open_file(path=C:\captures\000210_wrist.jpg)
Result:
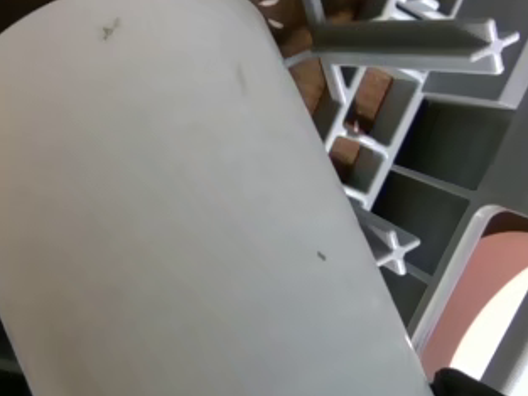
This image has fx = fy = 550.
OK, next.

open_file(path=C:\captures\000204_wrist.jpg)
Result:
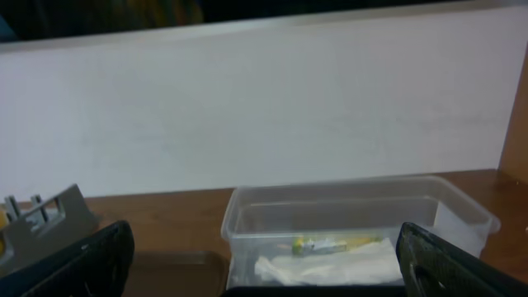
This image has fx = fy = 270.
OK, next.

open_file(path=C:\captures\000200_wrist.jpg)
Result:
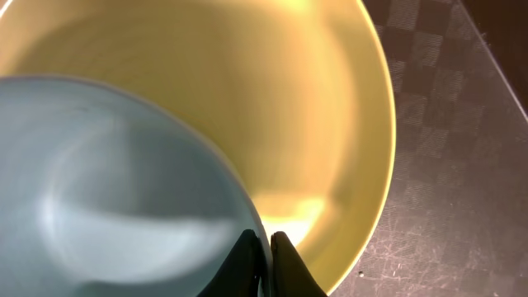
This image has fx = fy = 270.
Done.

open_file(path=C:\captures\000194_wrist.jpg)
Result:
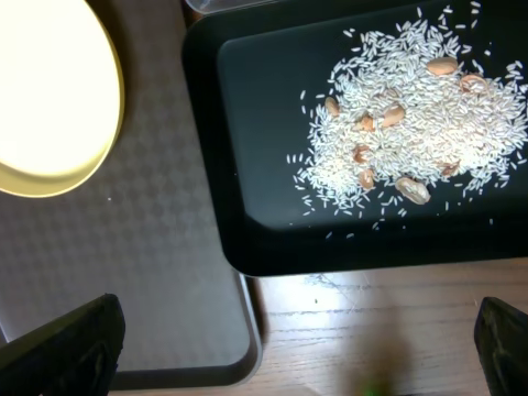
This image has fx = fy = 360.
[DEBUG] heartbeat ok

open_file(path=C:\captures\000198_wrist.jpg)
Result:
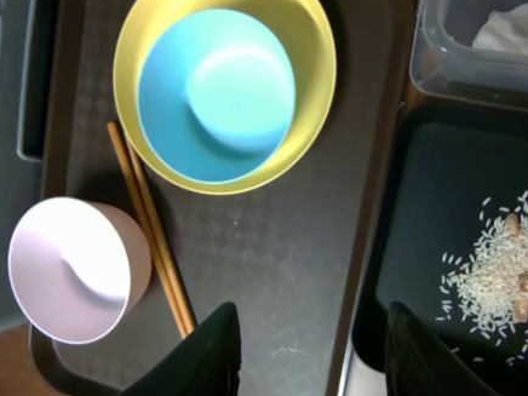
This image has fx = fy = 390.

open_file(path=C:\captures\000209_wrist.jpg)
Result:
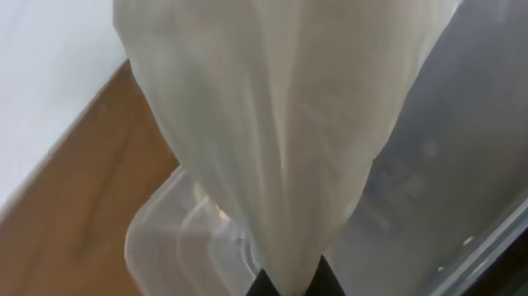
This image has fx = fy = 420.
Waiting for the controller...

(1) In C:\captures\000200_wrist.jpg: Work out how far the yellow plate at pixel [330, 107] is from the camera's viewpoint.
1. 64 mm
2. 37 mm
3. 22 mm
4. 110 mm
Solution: 4. 110 mm
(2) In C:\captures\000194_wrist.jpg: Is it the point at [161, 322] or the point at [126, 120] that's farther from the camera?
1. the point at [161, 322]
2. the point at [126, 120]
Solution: 1. the point at [161, 322]
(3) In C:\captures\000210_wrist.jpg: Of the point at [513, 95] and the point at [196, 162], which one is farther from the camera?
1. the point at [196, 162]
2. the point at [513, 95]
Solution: 2. the point at [513, 95]
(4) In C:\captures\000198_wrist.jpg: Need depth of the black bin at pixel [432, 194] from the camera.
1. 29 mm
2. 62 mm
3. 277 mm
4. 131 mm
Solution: 3. 277 mm
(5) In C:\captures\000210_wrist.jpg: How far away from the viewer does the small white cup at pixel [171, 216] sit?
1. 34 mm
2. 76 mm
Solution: 2. 76 mm
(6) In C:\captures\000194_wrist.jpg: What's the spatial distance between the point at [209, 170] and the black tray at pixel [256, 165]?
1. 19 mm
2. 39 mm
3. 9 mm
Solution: 2. 39 mm
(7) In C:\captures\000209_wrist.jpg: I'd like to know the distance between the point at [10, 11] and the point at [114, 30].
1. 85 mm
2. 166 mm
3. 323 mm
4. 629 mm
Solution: 1. 85 mm
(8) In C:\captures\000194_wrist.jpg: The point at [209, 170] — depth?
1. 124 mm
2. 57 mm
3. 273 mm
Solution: 3. 273 mm
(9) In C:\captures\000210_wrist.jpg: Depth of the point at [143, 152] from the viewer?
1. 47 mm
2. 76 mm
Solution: 2. 76 mm
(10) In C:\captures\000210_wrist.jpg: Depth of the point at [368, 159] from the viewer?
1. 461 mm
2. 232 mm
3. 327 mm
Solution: 2. 232 mm
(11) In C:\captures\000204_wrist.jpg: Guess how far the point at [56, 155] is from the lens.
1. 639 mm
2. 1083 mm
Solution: 1. 639 mm
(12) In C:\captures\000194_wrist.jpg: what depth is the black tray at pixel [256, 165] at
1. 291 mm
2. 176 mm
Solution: 1. 291 mm
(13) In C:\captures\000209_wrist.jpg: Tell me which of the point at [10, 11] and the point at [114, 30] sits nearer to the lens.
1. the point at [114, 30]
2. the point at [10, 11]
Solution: 2. the point at [10, 11]
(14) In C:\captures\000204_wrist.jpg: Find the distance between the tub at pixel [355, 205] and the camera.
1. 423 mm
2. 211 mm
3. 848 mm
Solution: 1. 423 mm
